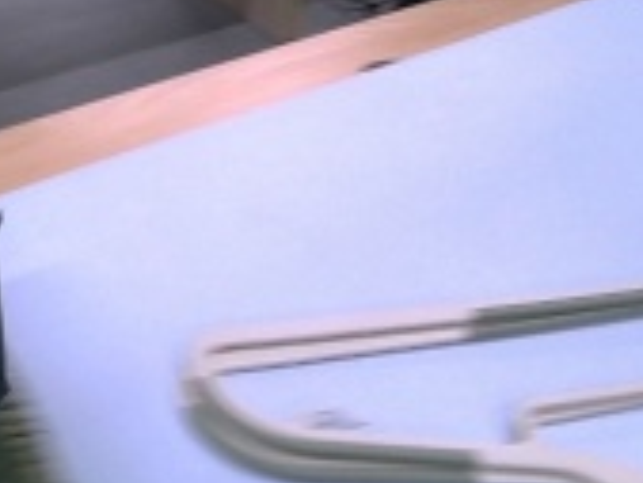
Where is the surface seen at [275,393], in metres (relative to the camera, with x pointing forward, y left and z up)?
(0.362, 0.021, -0.066)

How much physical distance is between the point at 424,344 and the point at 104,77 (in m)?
1.49

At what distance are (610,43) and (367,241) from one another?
12.36 inches

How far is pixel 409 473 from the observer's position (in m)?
0.33

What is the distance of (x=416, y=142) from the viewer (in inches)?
20.48

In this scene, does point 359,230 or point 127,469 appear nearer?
point 127,469

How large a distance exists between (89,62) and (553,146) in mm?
1446

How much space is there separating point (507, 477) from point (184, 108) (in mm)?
338

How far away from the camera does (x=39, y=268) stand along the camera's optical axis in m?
0.41

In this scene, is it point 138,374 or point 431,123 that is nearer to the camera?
point 138,374

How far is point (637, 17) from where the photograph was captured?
2.217 feet

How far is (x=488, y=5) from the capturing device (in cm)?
72.1

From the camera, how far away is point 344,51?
643mm

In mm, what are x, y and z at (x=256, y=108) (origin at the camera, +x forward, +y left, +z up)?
(536, 43, 87)

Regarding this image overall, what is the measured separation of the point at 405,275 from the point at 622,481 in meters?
0.14

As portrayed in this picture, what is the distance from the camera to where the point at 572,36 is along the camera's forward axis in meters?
0.65

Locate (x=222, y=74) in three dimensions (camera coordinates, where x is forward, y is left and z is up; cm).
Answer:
(60.5, 7.4, 12.5)

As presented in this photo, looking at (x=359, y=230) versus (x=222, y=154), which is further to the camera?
(x=222, y=154)

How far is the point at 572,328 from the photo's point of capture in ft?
1.33

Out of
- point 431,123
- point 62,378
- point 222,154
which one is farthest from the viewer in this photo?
point 431,123

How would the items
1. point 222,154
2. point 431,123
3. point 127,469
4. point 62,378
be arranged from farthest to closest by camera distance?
1. point 431,123
2. point 222,154
3. point 62,378
4. point 127,469

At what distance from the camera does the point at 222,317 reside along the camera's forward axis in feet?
1.29

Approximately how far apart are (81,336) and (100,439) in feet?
0.20
